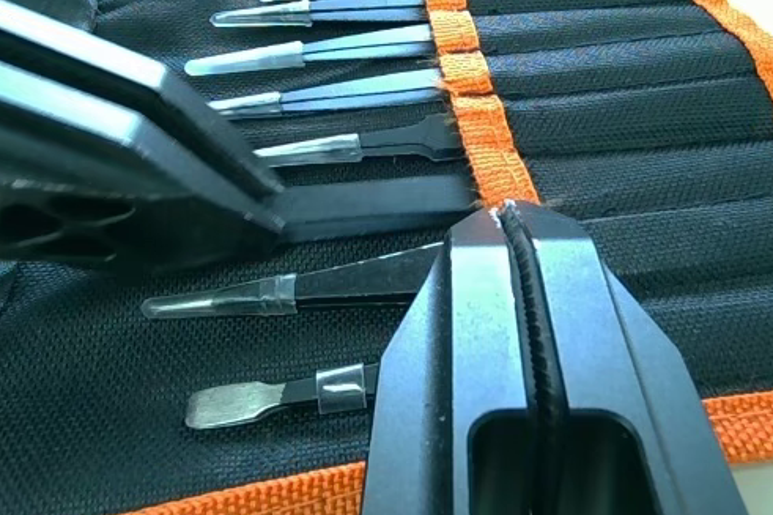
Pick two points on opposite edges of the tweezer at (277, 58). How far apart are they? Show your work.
True size ~ 5.6 cm
Edge pixels: (186, 70), (432, 39)
Apparent size = sqrt((432 - 186)**2 + (70 - 39)**2) = 248 px
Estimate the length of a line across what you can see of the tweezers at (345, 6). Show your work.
True size ~ 5.0 cm
Edge pixels: (231, 10), (423, 4)
Apparent size = sqrt((423 - 231)**2 + (10 - 4)**2) = 192 px
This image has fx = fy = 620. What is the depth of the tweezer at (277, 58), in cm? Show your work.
Depth = focal length * true size / apparent size = 620 * 5.6 / 248 = 14.0 cm
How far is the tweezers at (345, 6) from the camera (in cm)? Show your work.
Depth = focal length * true size / apparent size = 620 * 5.0 / 192 = 16.1 cm
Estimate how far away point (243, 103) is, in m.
0.131
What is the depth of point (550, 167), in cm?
11.8
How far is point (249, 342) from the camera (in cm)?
9.8
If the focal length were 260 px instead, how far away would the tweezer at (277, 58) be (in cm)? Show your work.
Depth = focal length * true size / apparent size = 260 * 5.6 / 248 = 5.9 cm
